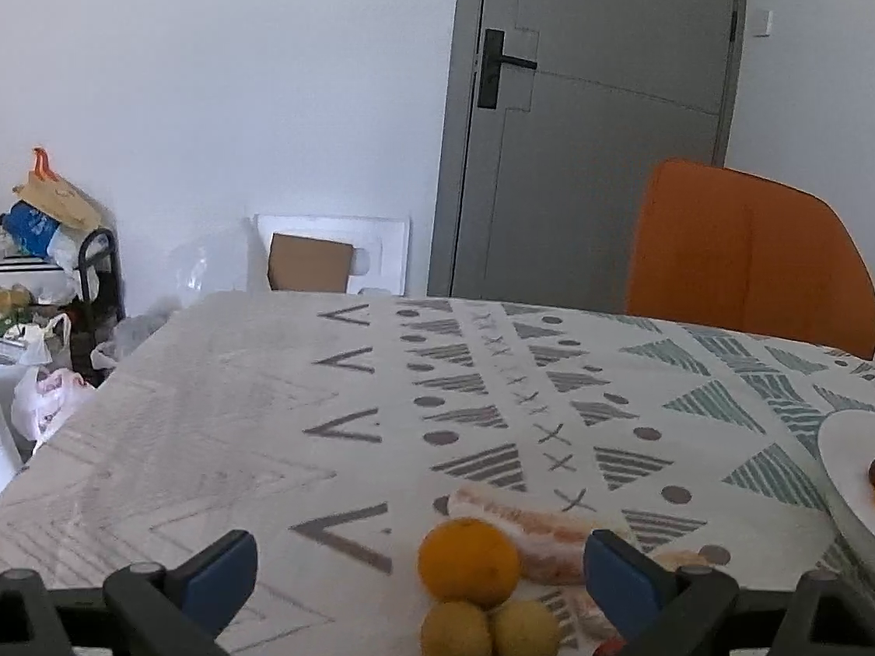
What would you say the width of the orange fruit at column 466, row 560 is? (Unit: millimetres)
The breadth of the orange fruit at column 466, row 560 is about 38 mm.
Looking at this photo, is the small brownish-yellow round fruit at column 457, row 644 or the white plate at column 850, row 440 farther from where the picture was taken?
Depth comparison of the small brownish-yellow round fruit at column 457, row 644 and the white plate at column 850, row 440: the farther is the white plate.
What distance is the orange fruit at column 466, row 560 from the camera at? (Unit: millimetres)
The depth of the orange fruit at column 466, row 560 is 201 mm.
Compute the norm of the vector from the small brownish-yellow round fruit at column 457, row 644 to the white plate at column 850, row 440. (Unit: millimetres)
From the small brownish-yellow round fruit at column 457, row 644 to the white plate at column 850, row 440 it is 301 mm.
